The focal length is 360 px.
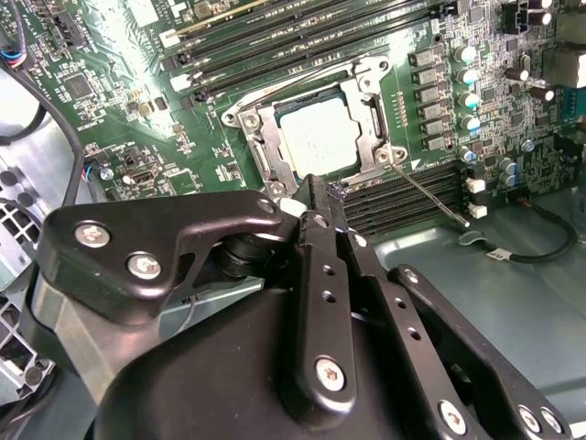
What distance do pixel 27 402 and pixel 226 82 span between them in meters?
0.231

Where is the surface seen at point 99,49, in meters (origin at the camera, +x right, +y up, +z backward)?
(-0.104, 0.091, -0.195)

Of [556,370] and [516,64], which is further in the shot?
[516,64]

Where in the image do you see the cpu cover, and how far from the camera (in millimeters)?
[374,115], 214 millimeters

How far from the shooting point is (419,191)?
0.245 metres

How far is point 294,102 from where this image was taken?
0.209 metres

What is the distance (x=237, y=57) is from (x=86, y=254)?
161 mm

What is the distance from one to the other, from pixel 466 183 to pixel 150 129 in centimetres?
20.1

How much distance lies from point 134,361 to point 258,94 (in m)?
0.175

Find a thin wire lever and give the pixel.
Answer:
(435, 200)

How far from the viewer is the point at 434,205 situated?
0.825 ft

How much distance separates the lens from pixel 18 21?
0.181m

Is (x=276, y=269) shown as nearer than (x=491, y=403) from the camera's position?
No

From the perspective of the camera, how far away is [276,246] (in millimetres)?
111

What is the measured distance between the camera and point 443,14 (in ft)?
0.632

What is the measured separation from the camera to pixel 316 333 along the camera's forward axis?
71 millimetres

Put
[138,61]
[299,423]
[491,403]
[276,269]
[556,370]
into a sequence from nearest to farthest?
[299,423] < [491,403] < [276,269] < [556,370] < [138,61]

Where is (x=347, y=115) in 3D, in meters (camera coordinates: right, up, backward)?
(0.033, 0.060, -0.212)

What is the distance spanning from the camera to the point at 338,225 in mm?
137
